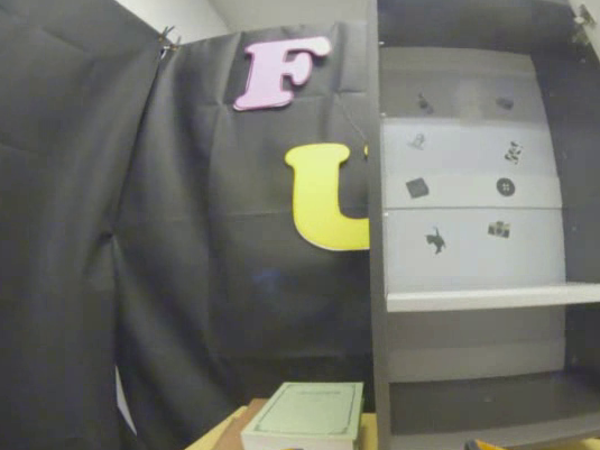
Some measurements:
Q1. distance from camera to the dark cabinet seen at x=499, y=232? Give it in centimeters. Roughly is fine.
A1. 61

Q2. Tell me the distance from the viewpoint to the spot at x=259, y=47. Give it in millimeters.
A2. 1091

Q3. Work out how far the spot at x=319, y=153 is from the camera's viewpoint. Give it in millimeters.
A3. 917

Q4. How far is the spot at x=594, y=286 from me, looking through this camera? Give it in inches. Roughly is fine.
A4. 14

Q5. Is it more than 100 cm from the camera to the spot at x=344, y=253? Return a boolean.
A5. false

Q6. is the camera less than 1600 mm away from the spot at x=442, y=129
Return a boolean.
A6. true

